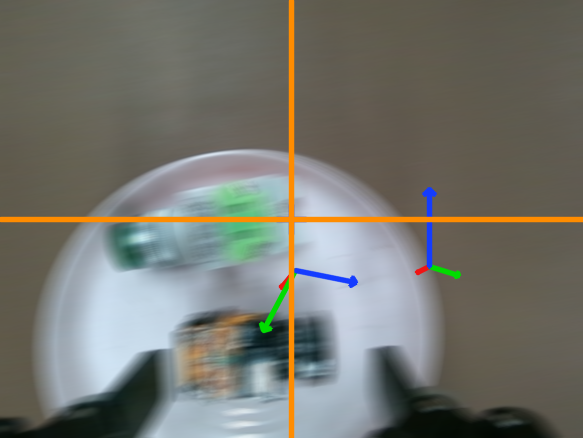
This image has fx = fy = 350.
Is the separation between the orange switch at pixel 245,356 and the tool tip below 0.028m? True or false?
true
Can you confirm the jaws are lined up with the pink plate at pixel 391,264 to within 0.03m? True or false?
false
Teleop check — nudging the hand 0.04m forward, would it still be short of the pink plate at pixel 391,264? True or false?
false
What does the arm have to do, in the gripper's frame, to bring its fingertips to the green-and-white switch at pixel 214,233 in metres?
left by 0.025m, then up by 0.058m, then back by 0.004m
